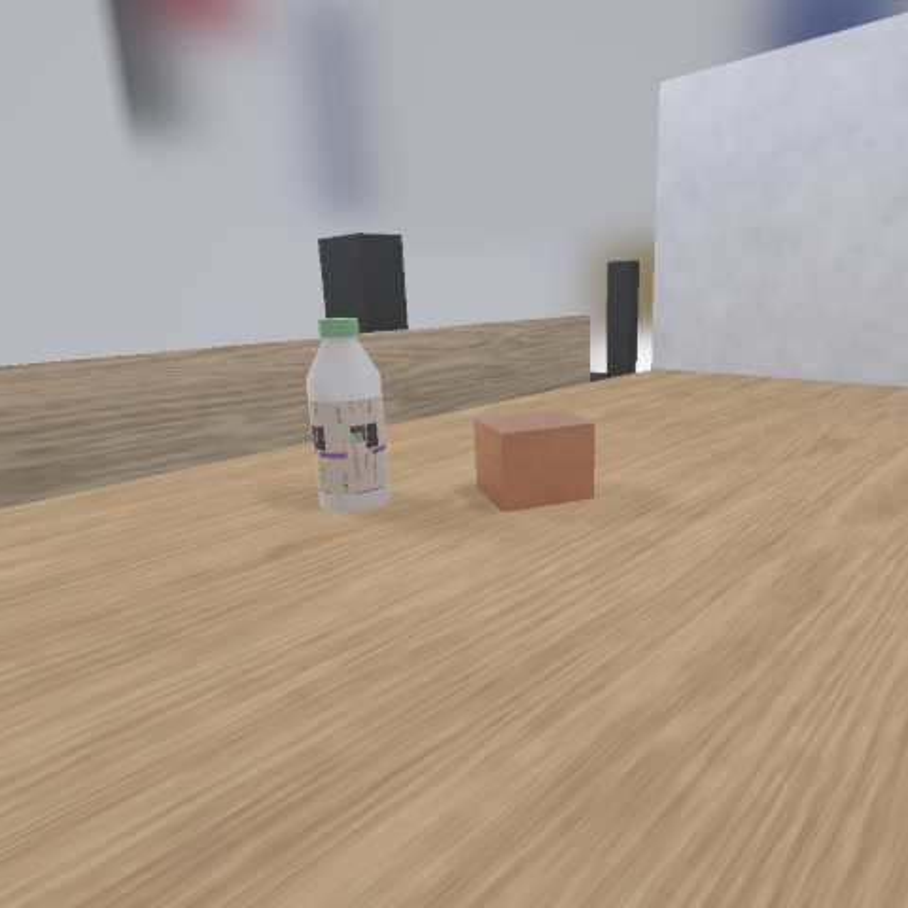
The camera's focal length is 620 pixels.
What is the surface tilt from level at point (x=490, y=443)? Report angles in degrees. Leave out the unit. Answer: 90
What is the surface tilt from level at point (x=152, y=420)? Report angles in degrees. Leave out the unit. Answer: 90
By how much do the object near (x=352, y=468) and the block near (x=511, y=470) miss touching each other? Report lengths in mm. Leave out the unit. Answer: 75
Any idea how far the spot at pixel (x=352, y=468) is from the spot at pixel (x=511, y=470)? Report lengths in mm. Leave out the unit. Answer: 125
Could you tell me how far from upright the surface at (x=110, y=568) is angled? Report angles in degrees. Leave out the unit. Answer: 90
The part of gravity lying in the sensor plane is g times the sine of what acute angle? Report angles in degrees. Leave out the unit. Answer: 75
